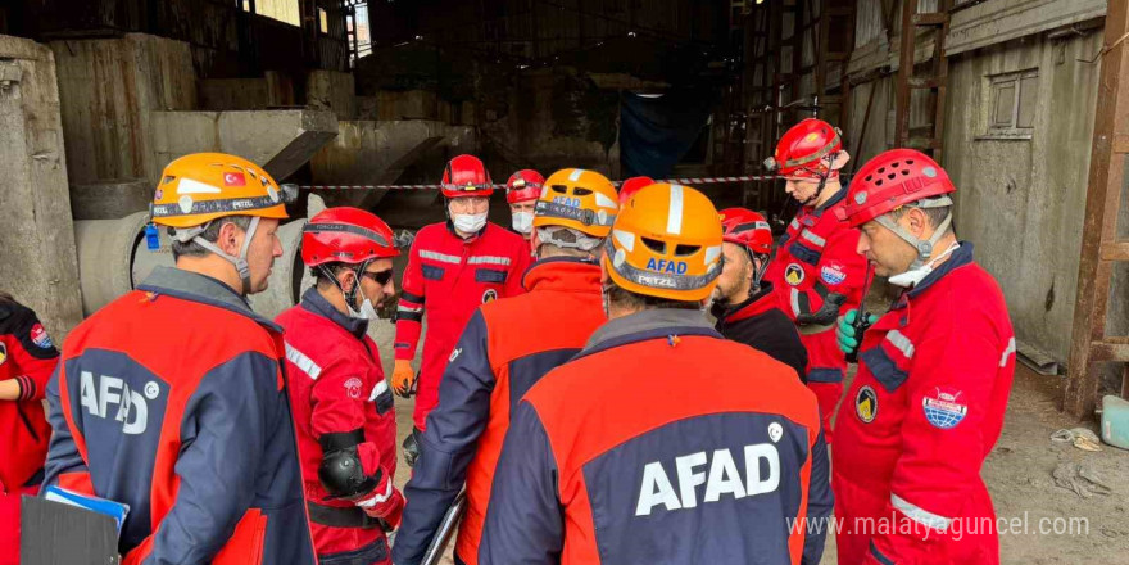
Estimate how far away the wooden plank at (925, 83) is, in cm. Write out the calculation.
Edges: (905, 83), (945, 82)
True size ~ 41.3 cm
Size in the image = sqrt((945 - 905)**2 + (83 - 82)**2) = 40 px
Focal length ~ 730 px
Distance = focal length * true size / size in the image = 730 * 41.3 / 40 = 753.7 cm
